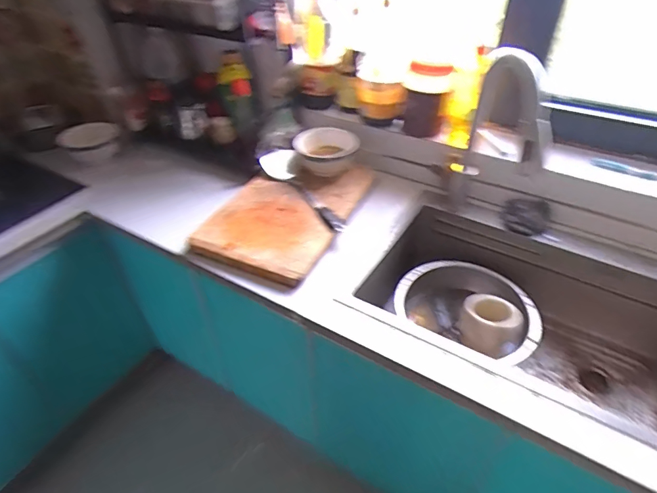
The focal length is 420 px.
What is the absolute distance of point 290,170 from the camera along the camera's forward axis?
3.543 feet

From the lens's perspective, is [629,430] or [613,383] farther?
[613,383]

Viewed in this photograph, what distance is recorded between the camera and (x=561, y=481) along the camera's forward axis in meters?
0.873

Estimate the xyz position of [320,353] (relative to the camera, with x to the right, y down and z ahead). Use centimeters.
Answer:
(-1.8, 25.6, 99.3)

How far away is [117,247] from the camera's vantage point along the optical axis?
1.048 meters

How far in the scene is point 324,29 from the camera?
110.3 centimetres

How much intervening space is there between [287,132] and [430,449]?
2.931 feet

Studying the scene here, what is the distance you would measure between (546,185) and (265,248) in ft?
2.055

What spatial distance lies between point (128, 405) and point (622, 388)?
1.419m

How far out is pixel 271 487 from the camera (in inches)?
53.75

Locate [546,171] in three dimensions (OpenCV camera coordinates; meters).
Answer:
(0.466, -0.161, 0.892)

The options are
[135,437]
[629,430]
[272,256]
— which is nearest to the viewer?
[629,430]

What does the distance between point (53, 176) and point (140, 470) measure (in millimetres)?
945

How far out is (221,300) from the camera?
41.77 inches

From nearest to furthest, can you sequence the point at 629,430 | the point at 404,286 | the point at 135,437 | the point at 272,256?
the point at 629,430, the point at 272,256, the point at 404,286, the point at 135,437

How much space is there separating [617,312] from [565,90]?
0.598 metres

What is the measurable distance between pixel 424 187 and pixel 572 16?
0.523 metres

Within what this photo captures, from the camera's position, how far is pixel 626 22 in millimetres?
1009

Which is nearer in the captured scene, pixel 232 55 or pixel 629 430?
pixel 629 430

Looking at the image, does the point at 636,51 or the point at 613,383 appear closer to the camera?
the point at 613,383

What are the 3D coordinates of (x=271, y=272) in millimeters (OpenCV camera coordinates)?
(-117, 53, 848)

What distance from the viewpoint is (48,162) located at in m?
1.205

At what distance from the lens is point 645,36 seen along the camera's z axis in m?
1.025
